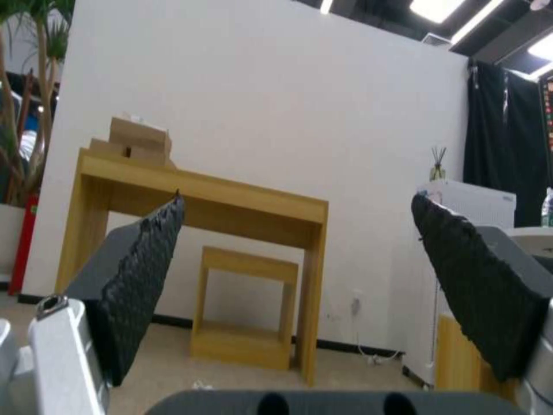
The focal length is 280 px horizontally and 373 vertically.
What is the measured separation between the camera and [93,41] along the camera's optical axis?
2.019 m

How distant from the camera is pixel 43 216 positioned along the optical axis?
1.889m

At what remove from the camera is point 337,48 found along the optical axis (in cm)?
231.3

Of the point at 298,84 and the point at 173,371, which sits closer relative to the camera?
the point at 173,371

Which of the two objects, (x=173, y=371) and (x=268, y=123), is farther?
(x=268, y=123)

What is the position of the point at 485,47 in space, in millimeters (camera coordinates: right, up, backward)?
(3848, 2198, -5007)

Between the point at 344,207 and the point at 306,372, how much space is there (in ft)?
3.452

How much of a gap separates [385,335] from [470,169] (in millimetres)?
1330

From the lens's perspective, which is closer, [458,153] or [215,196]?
[215,196]

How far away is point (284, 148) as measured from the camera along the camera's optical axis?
2186 mm

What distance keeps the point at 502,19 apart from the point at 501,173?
3.547 metres

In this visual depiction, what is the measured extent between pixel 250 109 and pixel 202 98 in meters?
0.366

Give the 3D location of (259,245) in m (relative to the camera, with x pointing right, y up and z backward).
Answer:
(-0.123, -0.215, -2.135)

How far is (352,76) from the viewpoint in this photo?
231.9cm

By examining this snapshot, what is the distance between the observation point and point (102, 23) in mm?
2035

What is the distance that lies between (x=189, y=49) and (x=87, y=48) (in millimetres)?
714

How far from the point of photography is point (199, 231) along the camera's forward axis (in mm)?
2064

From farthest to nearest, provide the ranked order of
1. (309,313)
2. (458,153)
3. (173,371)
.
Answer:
(458,153), (309,313), (173,371)

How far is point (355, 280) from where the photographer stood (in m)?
2.200

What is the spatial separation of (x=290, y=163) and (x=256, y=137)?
0.310 meters

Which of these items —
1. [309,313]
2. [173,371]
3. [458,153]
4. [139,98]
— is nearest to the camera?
[173,371]

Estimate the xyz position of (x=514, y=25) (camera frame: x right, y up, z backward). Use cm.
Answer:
(400.9, 229.6, -459.3)

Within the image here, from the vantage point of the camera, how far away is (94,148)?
1439 millimetres
